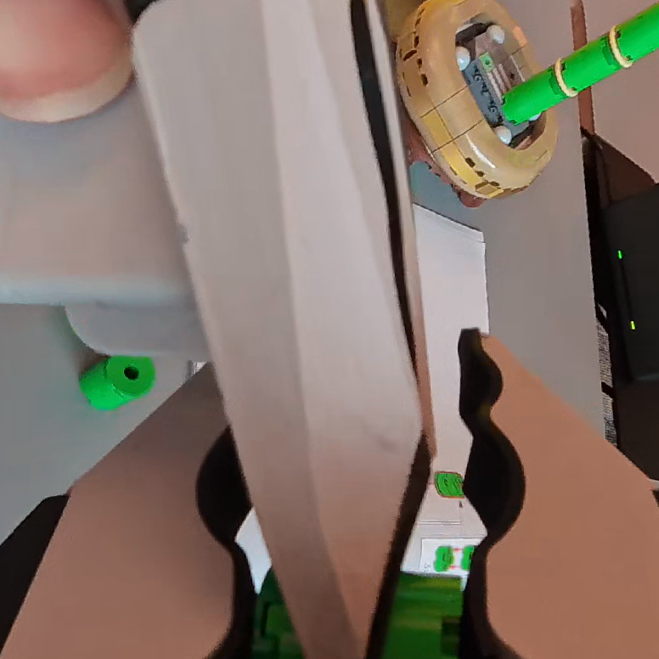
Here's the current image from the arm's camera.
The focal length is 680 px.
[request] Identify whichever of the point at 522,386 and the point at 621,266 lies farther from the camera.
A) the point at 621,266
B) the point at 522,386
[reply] A)
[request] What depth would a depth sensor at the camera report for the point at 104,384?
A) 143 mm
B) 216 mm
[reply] B)
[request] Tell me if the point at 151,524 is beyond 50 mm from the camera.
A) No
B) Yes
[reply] B)
